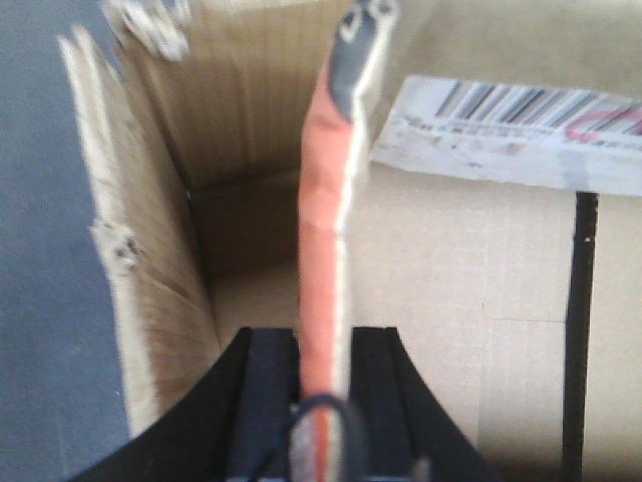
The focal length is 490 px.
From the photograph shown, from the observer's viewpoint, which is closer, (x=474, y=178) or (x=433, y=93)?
(x=433, y=93)

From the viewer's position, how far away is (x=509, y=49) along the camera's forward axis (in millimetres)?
132

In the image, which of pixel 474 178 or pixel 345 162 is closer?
pixel 345 162

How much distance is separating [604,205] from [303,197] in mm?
226

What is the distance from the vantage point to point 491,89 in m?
0.146

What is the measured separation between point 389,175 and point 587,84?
0.358 feet

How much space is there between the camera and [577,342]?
0.857 feet

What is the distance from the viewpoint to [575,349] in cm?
26.1

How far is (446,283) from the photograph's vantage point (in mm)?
254

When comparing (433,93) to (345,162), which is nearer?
(345,162)

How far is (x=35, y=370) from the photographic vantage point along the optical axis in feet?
1.169

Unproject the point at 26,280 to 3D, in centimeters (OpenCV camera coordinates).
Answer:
(-21.0, 4.6, 37.2)

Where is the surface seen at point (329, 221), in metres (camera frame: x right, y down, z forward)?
(0.003, 0.000, 0.081)

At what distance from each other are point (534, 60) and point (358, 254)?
13.7 centimetres

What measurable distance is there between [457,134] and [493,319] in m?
0.123

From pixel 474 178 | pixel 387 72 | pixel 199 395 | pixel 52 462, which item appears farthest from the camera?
pixel 52 462

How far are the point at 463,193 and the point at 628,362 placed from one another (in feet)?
0.409

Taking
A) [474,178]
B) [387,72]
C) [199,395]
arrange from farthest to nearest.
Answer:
1. [474,178]
2. [387,72]
3. [199,395]

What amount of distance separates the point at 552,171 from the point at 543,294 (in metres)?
0.080

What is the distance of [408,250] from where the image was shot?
0.251 meters

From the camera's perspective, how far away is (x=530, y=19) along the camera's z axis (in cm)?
12.4

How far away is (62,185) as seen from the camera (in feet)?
1.289

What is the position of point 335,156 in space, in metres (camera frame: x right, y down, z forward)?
(0.004, -0.010, 0.081)
